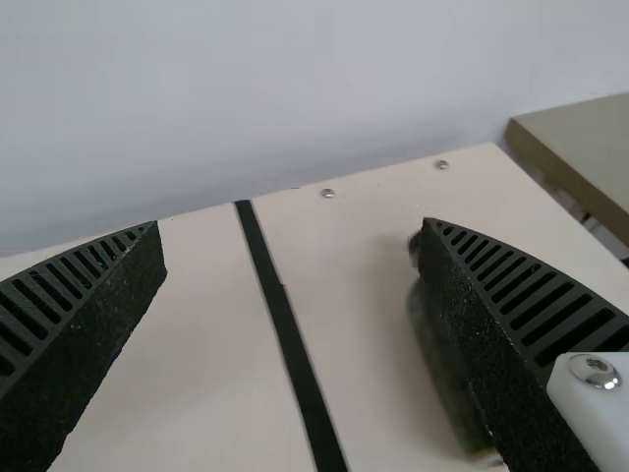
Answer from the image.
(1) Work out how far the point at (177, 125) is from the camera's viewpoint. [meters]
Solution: 0.374 m.
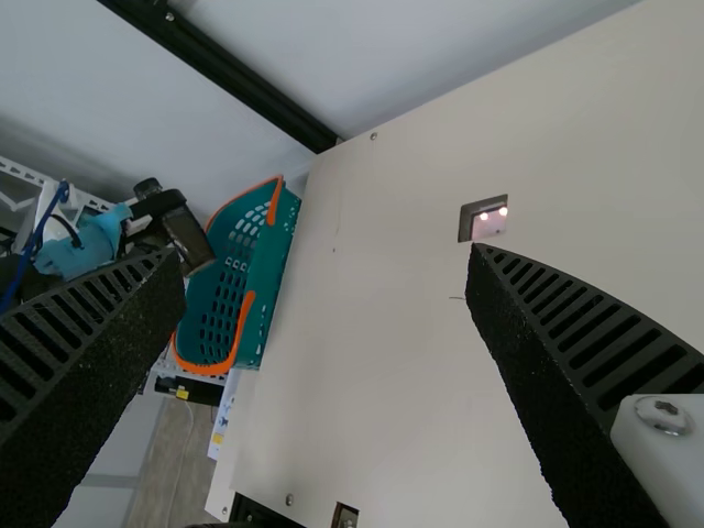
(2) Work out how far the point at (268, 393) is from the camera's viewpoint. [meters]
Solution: 0.674 m.
